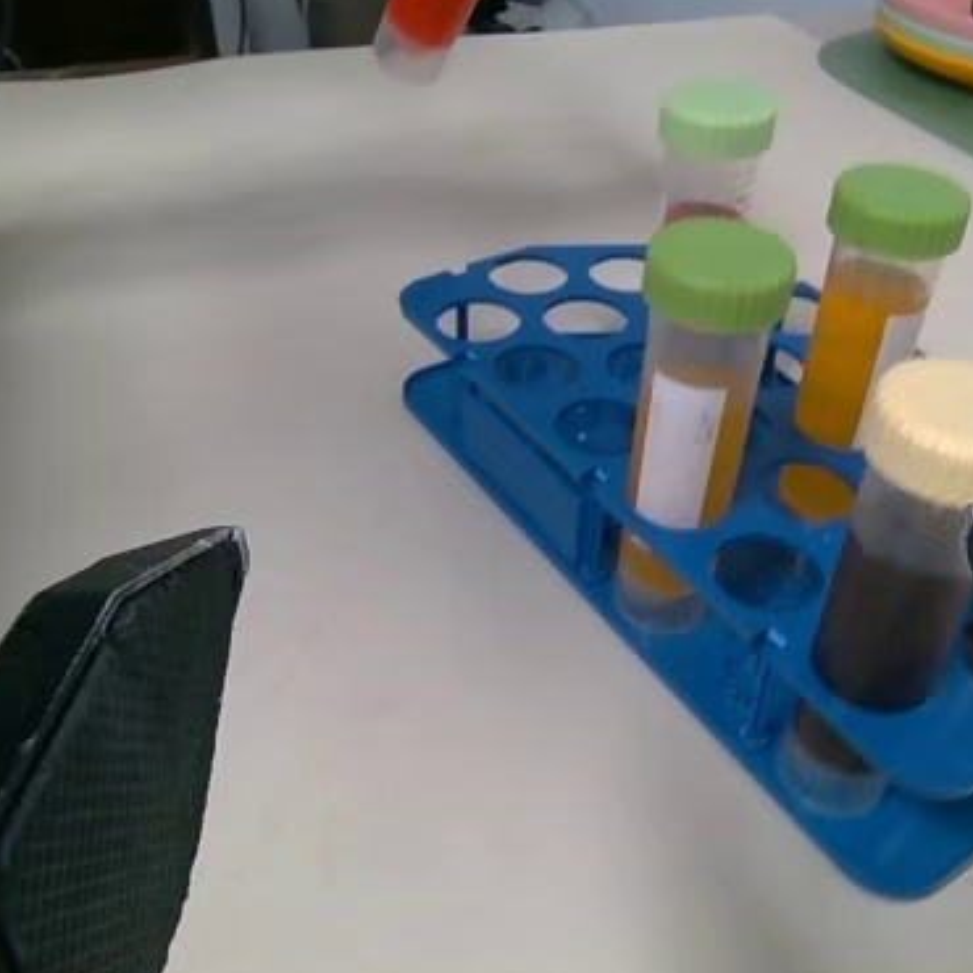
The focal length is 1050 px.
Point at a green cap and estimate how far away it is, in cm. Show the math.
Pixel: (716, 274)
Opposite edges: (645, 276), (795, 276)
Span in the image = 795 - 645 = 150 px
Physical span ≈ 3.4 cm
Distance from the camera = focal length * physical span / span in the image = 1050 * 3.4 / 150 = 23.8 cm
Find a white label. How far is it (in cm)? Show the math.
Pixel: (687, 414)
Opposite edges: (646, 446), (710, 461)
Span in the image = sqrt((710 - 646)^2 + (461 - 446)^2) = 66 px
Physical span ≈ 1.6 cm
Distance from the camera = focal length * physical span / span in the image = 1050 * 1.6 / 66 = 25.5 cm
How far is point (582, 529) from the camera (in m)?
0.299
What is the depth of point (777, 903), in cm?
23.7
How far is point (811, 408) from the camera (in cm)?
30.3
